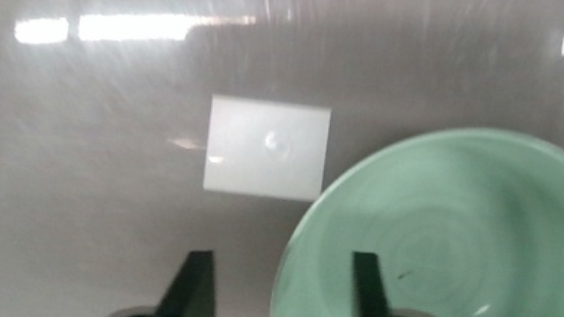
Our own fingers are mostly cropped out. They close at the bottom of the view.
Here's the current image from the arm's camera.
I need to point straight at the white label. How much left/right, how much up/down?
[1] 1 cm to the left, then 4 cm up [2] 1 cm to the left, then 4 cm down
Answer: [1]
How far is the bowl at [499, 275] displaced sideways from the gripper fingers?
[1] 8 cm to the right [2] 8 cm to the left
Answer: [1]
how far forward along the approach axis is the white label relative to the finger tips
[1] 5 cm [2] 3 cm [3] 2 cm
Answer: [1]
How far must I push the gripper forward so the fingertips line up with the bowl?
[1] 6 cm [2] 8 cm
Answer: [1]
